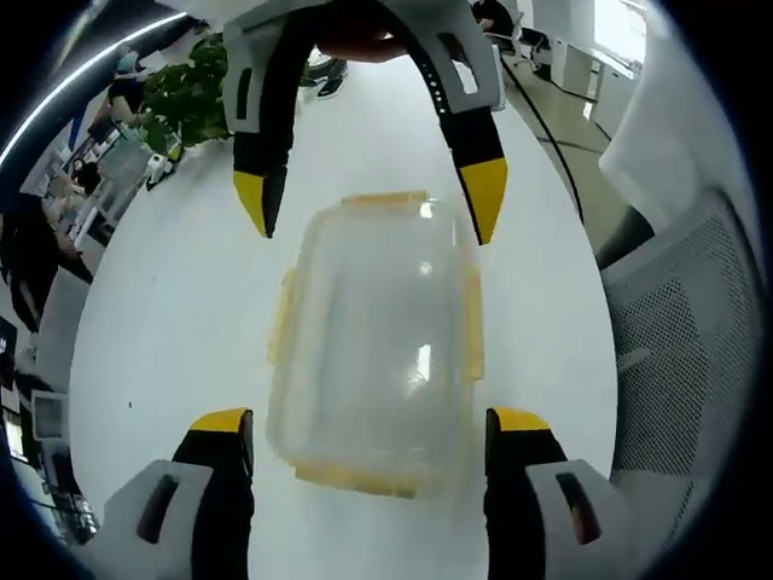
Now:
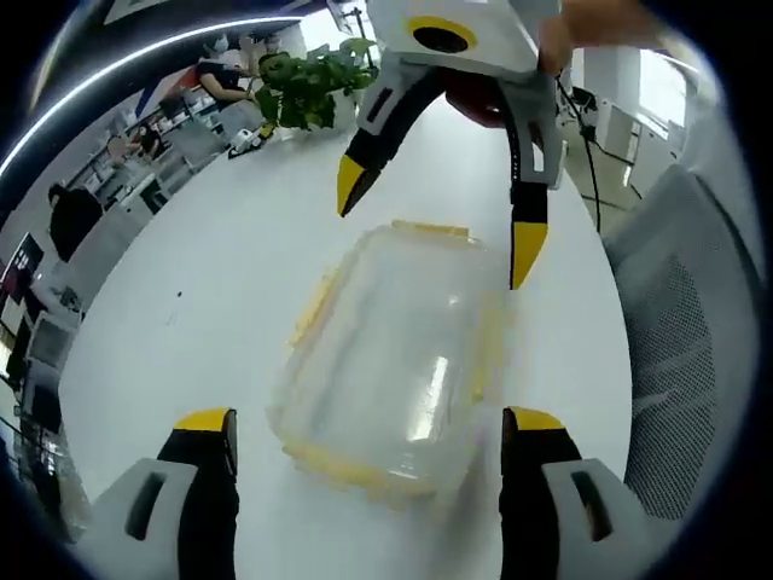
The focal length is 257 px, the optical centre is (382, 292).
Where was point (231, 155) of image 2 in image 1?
[149, 185]
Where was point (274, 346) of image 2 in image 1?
hidden
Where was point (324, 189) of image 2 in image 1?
[226, 245]
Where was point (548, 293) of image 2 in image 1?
[522, 402]
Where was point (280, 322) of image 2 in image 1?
hidden
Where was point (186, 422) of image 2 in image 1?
on the gripper
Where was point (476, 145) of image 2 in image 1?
[416, 127]
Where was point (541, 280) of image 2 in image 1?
[514, 385]
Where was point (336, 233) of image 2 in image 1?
[243, 331]
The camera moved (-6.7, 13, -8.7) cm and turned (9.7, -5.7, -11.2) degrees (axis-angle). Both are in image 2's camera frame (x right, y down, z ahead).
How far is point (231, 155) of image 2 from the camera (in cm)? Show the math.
In image 1: (149, 185)
Lens distortion: too large to triangulate
Estimated depth: about 73.4 cm
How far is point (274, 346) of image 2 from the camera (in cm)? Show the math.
In image 1: hidden, so can't triangulate
Estimated depth: about 23.6 cm
